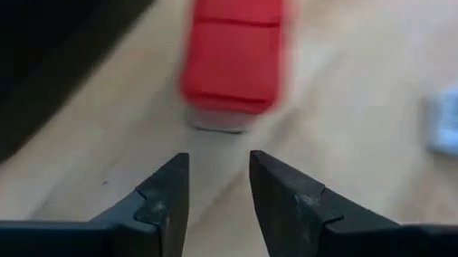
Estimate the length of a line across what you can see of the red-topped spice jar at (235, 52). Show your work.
Physical span ≈ 4.6 cm
Endpoints: (185, 47), (285, 58)
Apparent span = √((285 - 185)² + (58 - 47)²) = 101 px
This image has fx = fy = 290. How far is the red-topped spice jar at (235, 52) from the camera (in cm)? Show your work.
Distance = focal length × physical span / apparent span = 290 × 4.6 / 101 = 13.2 cm
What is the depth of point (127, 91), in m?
0.221
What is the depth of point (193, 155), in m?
0.211
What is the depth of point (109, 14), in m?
0.188
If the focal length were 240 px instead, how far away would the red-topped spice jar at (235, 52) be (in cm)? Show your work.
Distance = focal length × physical span / apparent span = 240 × 4.6 / 101 = 10.9 cm
